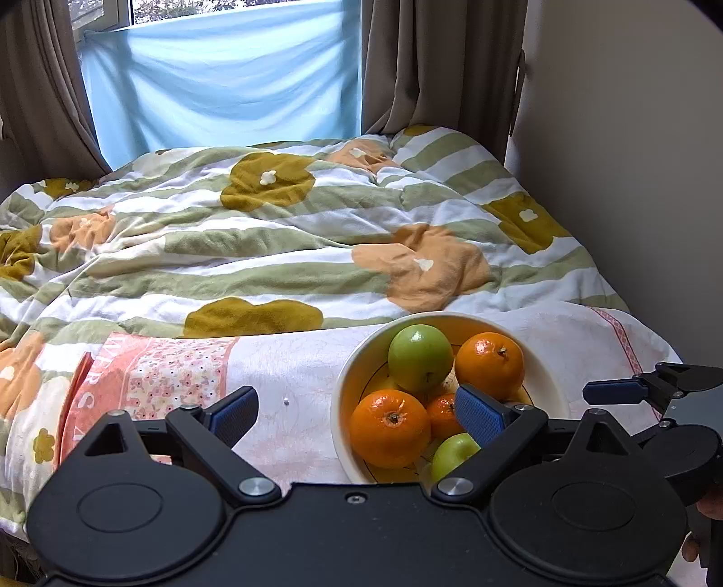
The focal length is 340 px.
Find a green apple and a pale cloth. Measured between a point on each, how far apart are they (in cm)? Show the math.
Green apple: pixel (420, 357), depth ≈ 25.4 cm
Pale cloth: pixel (289, 361), depth ≈ 30.7 cm
Difference across the image ≈ 11.1 cm
Depth difference = 30.7 − 25.4 = 5.3 cm
Total distance = √(difference across the image² + depth difference²) = √(11.1² + 5.3²) = 12.3 cm
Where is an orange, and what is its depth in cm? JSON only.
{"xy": [490, 366], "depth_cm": 24.7}
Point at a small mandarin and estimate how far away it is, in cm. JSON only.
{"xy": [440, 415], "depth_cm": 23.9}
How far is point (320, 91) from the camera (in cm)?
113.8
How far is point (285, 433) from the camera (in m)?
0.260
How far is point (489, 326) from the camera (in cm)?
29.8
